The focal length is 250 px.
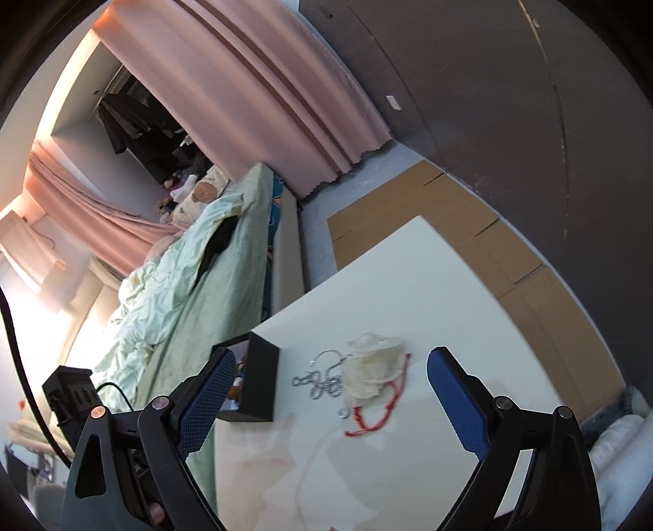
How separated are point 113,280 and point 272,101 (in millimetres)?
2138

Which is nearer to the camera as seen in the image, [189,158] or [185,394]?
[185,394]

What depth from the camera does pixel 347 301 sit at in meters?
0.335

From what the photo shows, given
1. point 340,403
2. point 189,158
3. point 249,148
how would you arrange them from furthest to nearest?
point 189,158 → point 249,148 → point 340,403

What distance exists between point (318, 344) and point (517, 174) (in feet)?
2.131

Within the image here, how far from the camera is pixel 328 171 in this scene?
153.7 centimetres

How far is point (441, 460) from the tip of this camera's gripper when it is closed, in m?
0.149

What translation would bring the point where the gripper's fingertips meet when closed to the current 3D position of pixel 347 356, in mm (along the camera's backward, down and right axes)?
(-153, 51, 19)

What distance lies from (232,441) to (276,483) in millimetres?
111

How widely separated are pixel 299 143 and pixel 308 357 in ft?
4.655

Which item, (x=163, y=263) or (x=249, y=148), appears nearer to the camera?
(x=163, y=263)

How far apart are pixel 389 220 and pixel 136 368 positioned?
49.66 inches

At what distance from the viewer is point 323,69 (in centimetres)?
106.7

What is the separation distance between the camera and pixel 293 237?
1.179 metres

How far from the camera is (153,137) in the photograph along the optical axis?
157.5cm

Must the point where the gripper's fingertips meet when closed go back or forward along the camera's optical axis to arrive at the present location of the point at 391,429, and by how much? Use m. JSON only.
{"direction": "forward", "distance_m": 0.072}

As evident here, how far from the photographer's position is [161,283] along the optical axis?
1.102 m

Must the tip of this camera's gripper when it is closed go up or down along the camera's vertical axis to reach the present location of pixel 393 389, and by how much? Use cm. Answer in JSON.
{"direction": "down", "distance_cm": 6.9}

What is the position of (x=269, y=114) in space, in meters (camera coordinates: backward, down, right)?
(-1.231, -0.998, -0.365)

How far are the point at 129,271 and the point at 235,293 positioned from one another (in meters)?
2.014

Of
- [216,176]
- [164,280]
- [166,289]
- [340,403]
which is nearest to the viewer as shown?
[340,403]

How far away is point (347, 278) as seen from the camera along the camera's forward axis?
359 millimetres

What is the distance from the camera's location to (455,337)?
0.215 meters

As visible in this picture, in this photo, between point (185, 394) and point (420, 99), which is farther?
point (420, 99)

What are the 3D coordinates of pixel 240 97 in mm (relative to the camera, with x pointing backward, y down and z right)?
(-1153, -1111, -545)

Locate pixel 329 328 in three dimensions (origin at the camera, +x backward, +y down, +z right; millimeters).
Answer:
(-325, 61, -1)

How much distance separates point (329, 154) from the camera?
144.7cm
